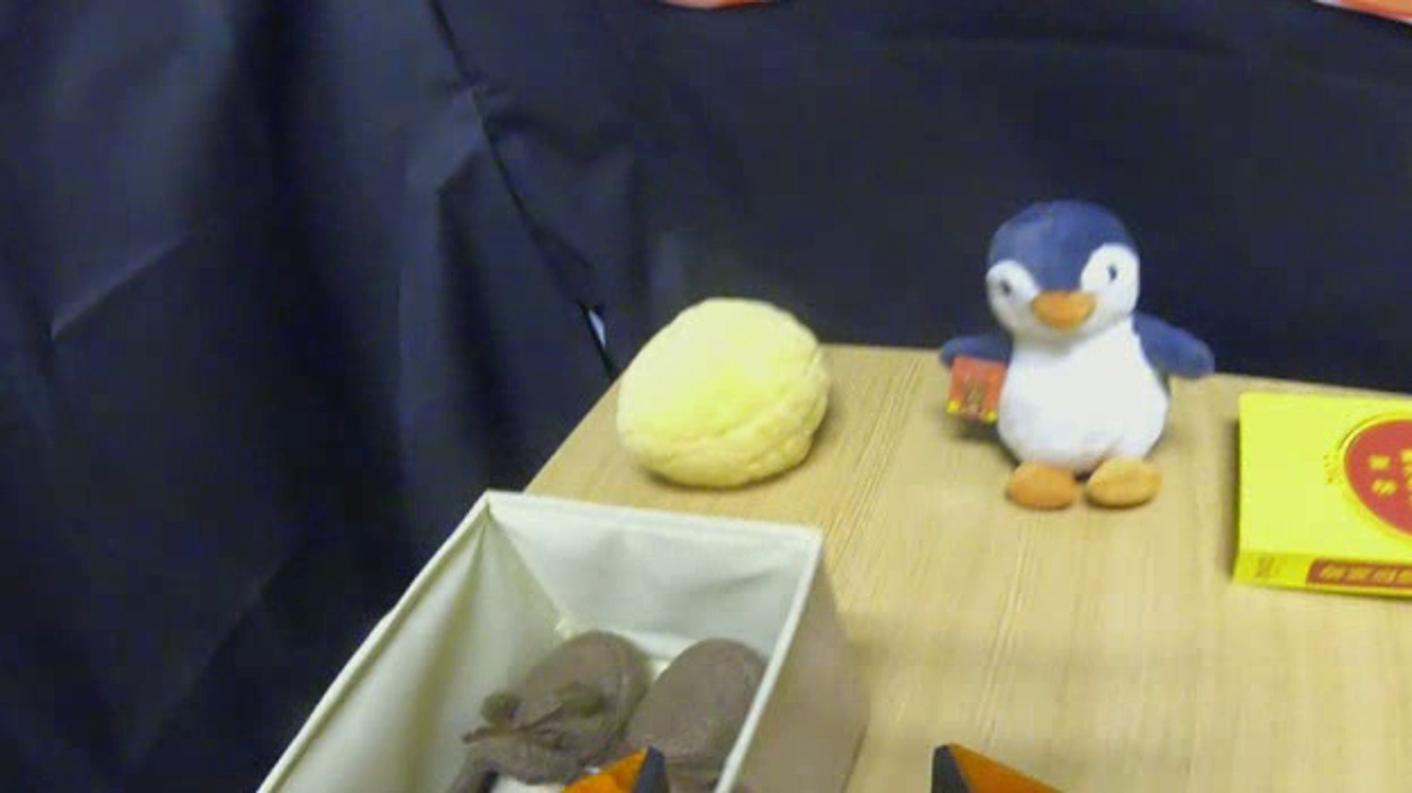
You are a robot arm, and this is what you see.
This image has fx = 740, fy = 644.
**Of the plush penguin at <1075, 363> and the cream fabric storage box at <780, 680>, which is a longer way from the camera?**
It's the plush penguin.

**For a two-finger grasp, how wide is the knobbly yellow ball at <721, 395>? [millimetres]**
Maybe 161 mm.

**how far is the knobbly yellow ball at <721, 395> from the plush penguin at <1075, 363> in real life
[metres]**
Just about 0.248 m.

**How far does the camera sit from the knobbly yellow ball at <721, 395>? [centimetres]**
53.0 cm.

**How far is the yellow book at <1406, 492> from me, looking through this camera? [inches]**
It's about 14.9 in away.

